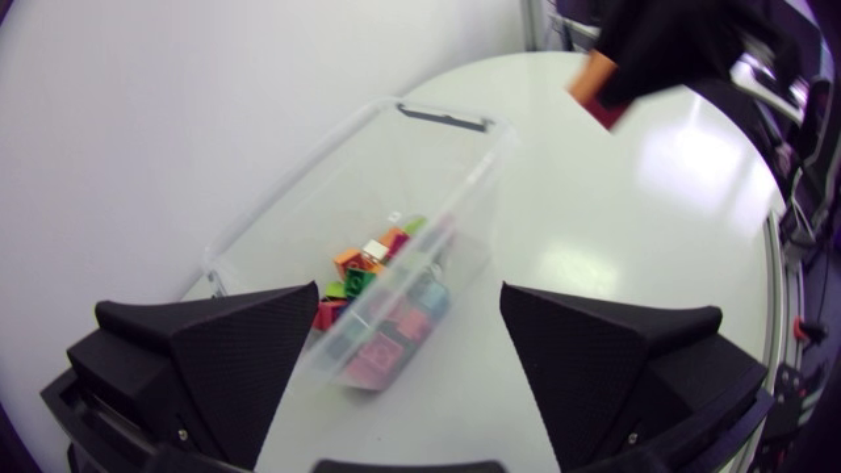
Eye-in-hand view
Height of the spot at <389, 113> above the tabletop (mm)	161
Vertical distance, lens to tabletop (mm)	320
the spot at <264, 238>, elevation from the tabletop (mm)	139
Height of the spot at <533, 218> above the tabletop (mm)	0
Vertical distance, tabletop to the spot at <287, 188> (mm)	161
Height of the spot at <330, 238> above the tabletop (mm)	78
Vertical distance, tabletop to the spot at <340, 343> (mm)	172
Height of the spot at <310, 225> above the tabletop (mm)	111
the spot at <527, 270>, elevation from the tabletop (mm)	0
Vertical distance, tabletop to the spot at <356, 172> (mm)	121
